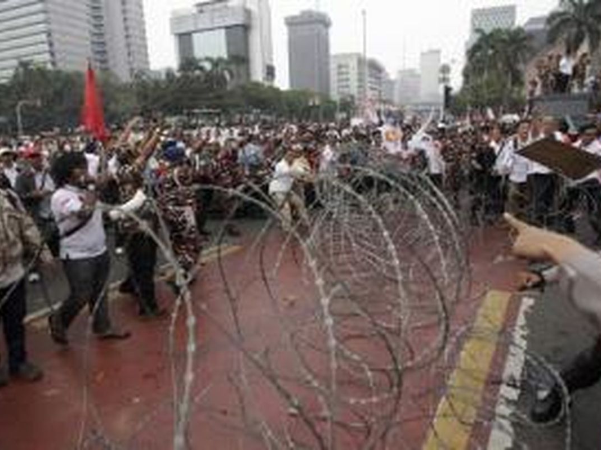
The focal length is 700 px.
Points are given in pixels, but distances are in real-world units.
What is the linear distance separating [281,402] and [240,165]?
9.98m

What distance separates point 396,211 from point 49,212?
242 inches

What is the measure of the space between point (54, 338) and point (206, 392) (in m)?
1.99

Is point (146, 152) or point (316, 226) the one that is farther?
point (146, 152)

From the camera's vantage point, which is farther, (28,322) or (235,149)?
(235,149)

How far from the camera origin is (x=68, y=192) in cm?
571

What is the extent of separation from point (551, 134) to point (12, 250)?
6.99m

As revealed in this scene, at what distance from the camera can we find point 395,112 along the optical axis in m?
28.9

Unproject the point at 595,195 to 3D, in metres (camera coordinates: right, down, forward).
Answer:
(4.35, -0.44, 10.33)

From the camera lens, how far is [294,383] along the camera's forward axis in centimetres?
511

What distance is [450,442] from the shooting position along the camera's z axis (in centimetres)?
419

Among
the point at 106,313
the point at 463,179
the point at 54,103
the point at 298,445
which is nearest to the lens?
the point at 298,445

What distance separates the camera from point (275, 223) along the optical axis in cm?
437

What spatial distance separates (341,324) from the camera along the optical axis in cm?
585

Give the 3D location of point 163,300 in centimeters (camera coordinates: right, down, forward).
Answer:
(-152, 84, 780)

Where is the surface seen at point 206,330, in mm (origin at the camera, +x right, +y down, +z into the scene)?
(-903, 1014, 6727)

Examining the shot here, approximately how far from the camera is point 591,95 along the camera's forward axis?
19294 millimetres

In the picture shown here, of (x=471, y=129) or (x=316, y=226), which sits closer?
(x=316, y=226)

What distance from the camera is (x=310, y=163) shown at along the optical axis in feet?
41.5

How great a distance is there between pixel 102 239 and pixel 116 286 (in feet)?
8.23

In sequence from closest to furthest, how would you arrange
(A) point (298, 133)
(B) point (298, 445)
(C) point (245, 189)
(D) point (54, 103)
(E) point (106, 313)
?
1. (B) point (298, 445)
2. (E) point (106, 313)
3. (C) point (245, 189)
4. (A) point (298, 133)
5. (D) point (54, 103)

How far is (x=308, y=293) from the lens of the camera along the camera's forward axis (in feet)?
25.1

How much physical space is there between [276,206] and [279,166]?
5.67m
